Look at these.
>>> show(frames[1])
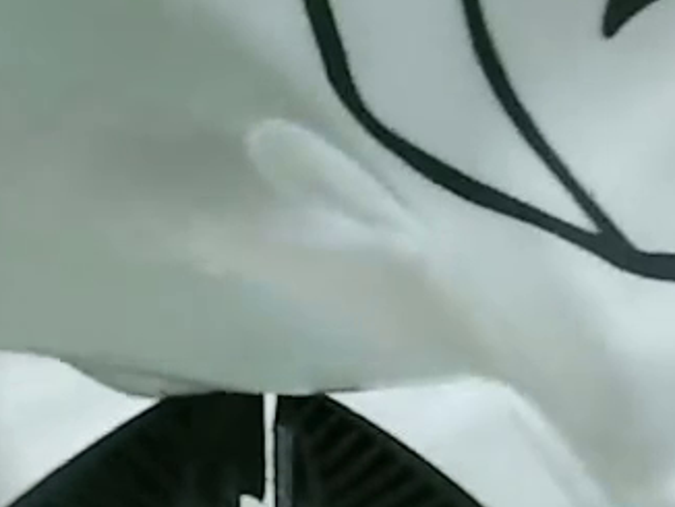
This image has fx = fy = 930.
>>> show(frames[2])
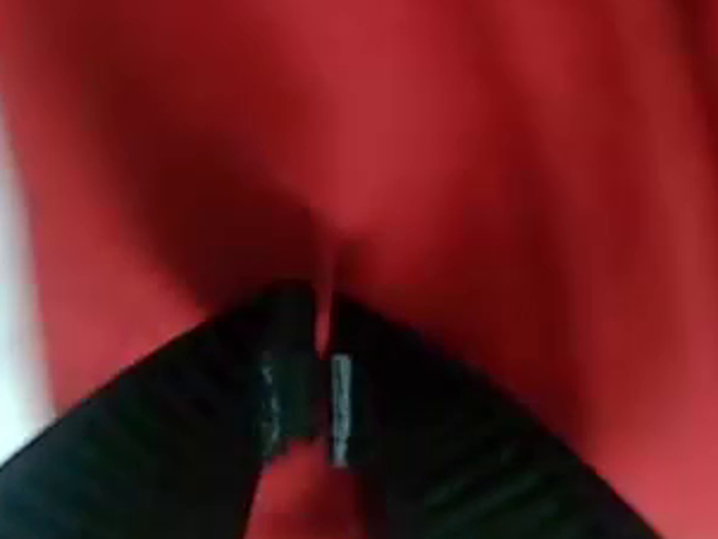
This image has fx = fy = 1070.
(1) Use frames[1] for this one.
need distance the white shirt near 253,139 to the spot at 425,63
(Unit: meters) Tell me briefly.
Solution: It comes to 0.026 m.
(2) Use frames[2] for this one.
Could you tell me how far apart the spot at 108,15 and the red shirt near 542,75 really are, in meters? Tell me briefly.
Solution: About 0.049 m, straight-line.
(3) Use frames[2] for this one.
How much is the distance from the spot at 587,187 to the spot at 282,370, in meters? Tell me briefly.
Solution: Around 0.040 m.
